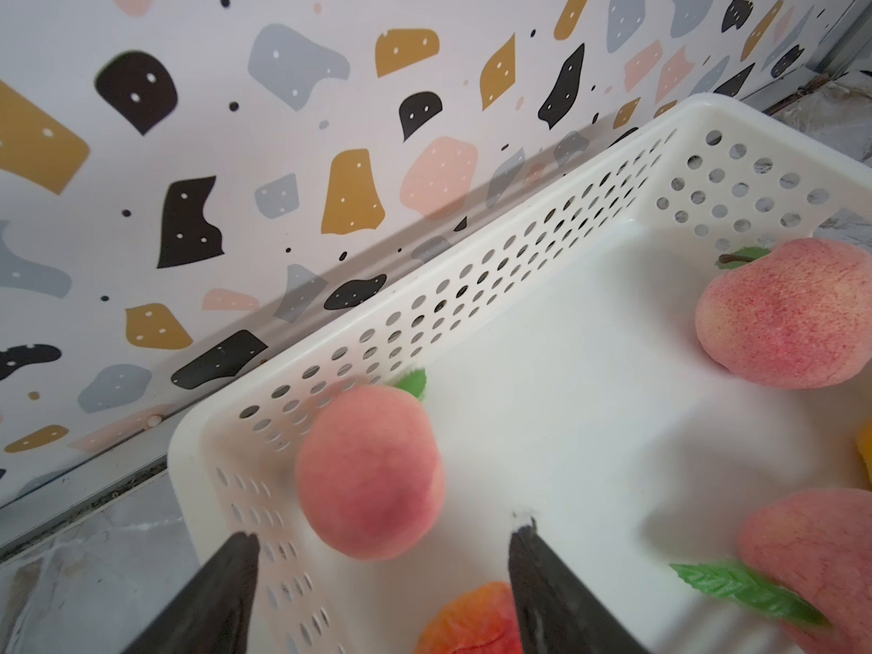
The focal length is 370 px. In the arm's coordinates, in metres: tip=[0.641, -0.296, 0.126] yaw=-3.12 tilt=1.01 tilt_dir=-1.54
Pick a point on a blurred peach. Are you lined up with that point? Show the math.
Blurred peach: pixel (371, 470)
Where the gripper would land, going straight down: (387, 556)
Gap right in the image ≈ -0.006 m
Gap up in the image ≈ 0.027 m
Image right, in the arm's axes = (cos(yaw), sin(yaw)) = (cos(-3.12), sin(-3.12)) = (-1.000, -0.022)
Image up, in the arm's axes = (-sin(yaw), cos(yaw)) = (0.022, -1.000)
Move = gap right × image right + gap up × image up = -0.006 × (-1.000, -0.022) + 0.027 × (0.022, -1.000) = (0.007, -0.027) m
New position = tip + move = (0.641, -0.296) + (0.007, -0.027) = (0.648, -0.323) m
Distance to move = √(0.007² + (-0.027)²) = 0.028 m
Lined up (within 0.02 m)? 0.028 ≥ 0.02, so no
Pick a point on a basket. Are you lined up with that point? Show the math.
Basket: pixel (491, 266)
Where the gripper would land, going straight down: (387, 556)
Gap right in the image ≈ 0.056 m
Gap up in the image ≈ 0.126 m
Image right, in the arm's axes = (cos(yaw), sin(yaw)) = (cos(-3.12), sin(-3.12)) = (-1.000, -0.022)
Image up, in the arm's axes = (-sin(yaw), cos(yaw)) = (0.022, -1.000)
Move = gap right × image right + gap up × image up = 0.056 × (-1.000, -0.022) + 0.126 × (0.022, -1.000) = (-0.053, -0.127) m
New position = tip + move = (0.641, -0.296) + (-0.053, -0.127) = (0.588, -0.423) m
Distance to move = √((-0.053)² + (-0.127)²) = 0.138 m
Lined up (within 0.02 m)? 0.138 ≥ 0.02, so no
